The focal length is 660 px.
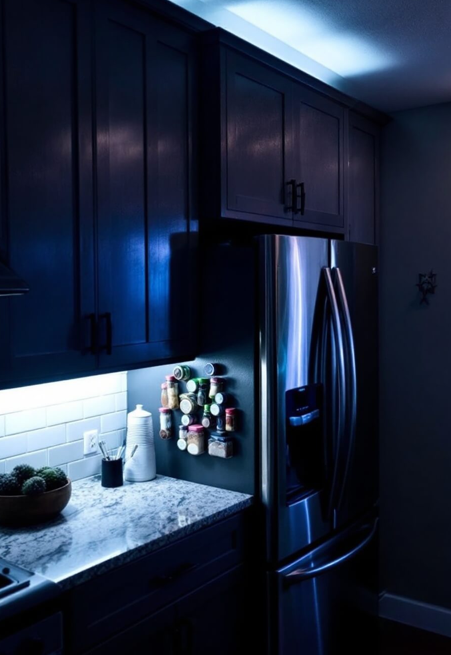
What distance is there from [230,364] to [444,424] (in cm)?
150

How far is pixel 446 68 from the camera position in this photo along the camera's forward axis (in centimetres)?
279

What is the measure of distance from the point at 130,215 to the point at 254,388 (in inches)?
27.4

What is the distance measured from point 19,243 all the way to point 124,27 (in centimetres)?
78

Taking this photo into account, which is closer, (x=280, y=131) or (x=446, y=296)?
(x=280, y=131)

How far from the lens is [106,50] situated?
1954 millimetres

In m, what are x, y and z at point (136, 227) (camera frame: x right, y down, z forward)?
(-0.28, -0.31, 2.08)

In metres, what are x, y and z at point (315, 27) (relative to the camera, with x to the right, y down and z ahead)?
(0.33, -1.12, 2.48)

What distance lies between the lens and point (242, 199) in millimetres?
2362

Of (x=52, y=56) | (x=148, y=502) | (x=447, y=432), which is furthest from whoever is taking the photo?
(x=447, y=432)

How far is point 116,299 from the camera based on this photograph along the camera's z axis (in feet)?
6.60

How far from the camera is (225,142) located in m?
2.29

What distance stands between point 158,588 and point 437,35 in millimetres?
2151

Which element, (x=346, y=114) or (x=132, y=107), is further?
(x=346, y=114)

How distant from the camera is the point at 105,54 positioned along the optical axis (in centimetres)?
195

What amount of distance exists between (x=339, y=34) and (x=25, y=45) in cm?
130

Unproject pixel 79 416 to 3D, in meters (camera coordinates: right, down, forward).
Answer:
(-0.52, 0.32, 2.38)

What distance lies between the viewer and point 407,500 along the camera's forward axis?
11.1 ft

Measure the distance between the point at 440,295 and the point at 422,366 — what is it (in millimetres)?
369

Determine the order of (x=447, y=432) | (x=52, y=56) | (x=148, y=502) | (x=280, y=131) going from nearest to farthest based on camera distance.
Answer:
(x=52, y=56)
(x=148, y=502)
(x=280, y=131)
(x=447, y=432)

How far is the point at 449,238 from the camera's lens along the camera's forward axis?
3.25 meters

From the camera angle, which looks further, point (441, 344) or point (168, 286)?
point (441, 344)

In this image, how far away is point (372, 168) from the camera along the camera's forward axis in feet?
10.9
